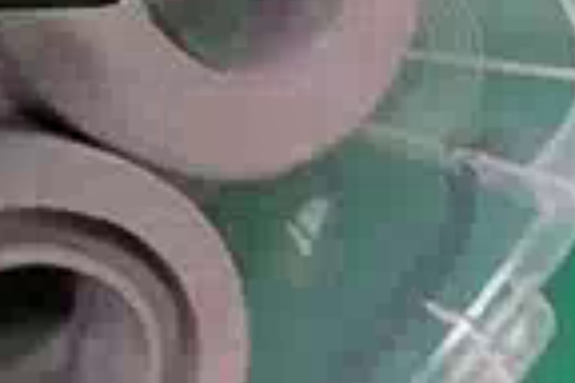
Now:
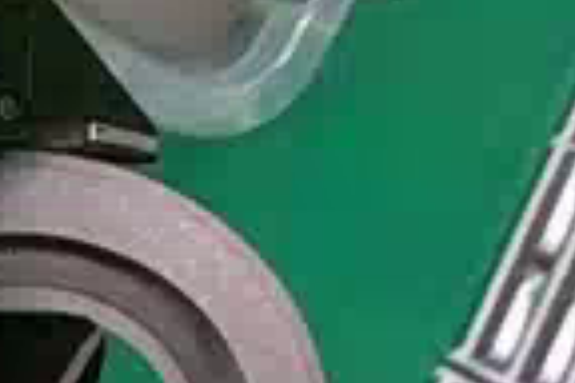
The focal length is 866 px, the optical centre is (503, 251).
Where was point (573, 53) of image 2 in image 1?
out of view
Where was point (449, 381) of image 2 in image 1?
out of view
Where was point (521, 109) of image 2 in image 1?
out of view
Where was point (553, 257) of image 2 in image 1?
out of view
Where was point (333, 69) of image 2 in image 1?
out of view
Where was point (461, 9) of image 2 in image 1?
out of view
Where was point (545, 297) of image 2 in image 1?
out of view
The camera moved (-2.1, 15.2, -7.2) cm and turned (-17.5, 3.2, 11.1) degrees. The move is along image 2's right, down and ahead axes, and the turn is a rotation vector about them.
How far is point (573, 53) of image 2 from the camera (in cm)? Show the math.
Same point in image 1: out of view, so can't triangulate
Depth: about 58.3 cm
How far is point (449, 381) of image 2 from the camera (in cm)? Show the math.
Same point in image 1: out of view, so can't triangulate
Depth: about 57.4 cm
